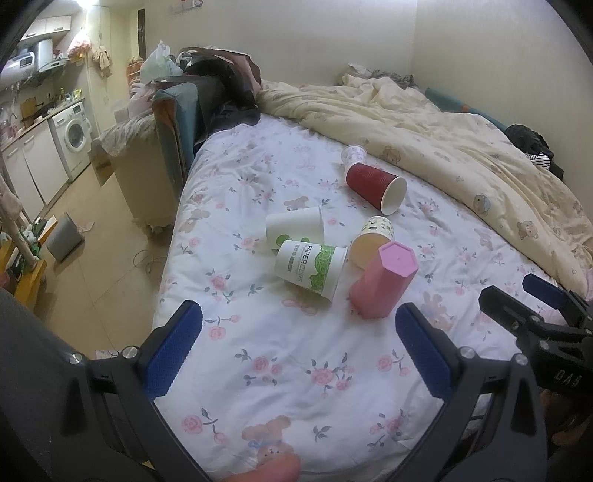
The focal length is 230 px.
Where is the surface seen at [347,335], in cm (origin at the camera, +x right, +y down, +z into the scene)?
(6.1, 12.1, 26.0)

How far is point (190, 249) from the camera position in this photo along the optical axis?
319 mm

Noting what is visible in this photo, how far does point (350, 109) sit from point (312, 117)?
17.2cm

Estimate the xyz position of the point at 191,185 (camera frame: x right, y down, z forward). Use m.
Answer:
(-0.235, -0.116, 0.456)

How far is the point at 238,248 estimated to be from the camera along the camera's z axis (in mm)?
351

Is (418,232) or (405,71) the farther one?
(405,71)

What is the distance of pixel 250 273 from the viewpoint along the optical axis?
32.1 centimetres

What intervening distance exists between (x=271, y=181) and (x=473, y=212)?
20.32 inches

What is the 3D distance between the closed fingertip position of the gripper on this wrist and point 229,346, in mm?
149

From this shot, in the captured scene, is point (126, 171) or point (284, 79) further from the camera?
point (284, 79)

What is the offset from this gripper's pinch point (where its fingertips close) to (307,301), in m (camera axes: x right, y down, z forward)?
(0.012, 0.049, 0.165)

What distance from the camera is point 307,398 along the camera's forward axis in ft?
0.652

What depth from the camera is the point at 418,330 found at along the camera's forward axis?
0.084 m

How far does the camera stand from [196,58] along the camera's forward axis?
0.855 meters

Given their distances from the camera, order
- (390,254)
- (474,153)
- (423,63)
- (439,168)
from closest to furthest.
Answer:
1. (390,254)
2. (439,168)
3. (474,153)
4. (423,63)

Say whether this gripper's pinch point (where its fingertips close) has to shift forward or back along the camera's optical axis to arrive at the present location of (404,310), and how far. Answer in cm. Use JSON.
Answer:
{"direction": "back", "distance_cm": 3.0}

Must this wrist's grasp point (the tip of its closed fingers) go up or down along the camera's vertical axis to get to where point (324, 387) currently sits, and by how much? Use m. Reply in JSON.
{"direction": "down", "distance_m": 0.127}

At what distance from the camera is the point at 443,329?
0.255 m

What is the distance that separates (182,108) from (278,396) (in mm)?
600

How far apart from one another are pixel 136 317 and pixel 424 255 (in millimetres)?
981

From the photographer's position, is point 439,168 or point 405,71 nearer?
point 439,168

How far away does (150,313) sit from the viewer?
0.728m

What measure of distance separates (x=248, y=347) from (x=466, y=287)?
1.196 ft

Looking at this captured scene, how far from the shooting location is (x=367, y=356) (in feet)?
0.781

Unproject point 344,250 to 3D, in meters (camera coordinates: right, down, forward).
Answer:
(0.057, 0.015, 0.280)

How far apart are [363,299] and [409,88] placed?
57.74 inches

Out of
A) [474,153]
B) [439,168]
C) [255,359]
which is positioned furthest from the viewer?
[474,153]
